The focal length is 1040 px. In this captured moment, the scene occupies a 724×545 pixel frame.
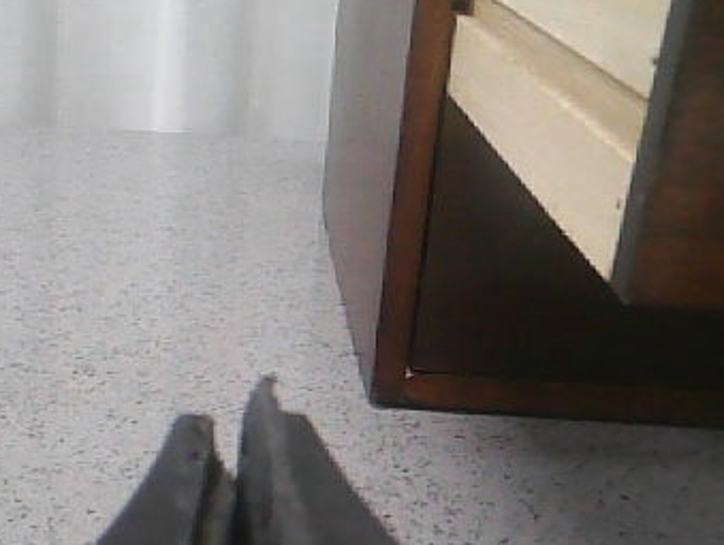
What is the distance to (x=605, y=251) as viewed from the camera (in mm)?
200

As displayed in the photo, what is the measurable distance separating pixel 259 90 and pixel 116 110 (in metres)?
0.108

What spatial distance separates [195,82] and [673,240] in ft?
2.020

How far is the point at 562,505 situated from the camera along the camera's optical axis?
0.330 meters

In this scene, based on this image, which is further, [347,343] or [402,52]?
[347,343]

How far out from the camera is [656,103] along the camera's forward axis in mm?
184

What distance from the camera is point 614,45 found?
209 millimetres

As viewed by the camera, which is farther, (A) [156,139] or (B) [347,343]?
(A) [156,139]

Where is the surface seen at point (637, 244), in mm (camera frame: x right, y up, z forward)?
(47, 5, 188)

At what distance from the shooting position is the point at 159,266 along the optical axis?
498 mm

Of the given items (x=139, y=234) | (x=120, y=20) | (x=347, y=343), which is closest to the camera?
(x=347, y=343)

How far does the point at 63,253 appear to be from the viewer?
502 mm

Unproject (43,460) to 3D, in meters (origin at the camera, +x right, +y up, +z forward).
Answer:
(-0.099, -0.059, 0.319)

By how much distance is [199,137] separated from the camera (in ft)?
2.543

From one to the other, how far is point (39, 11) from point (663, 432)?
539mm

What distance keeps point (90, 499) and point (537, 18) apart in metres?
0.181

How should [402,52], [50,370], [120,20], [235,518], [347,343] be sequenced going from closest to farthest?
1. [235,518]
2. [402,52]
3. [50,370]
4. [347,343]
5. [120,20]

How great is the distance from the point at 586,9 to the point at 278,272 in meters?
0.297

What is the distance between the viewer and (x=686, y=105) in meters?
0.179

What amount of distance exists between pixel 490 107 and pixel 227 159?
43.9 centimetres

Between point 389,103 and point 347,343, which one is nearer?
point 389,103

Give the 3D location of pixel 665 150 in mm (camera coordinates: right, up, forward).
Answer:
(50, 20, 182)

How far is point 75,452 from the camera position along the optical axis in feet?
1.066
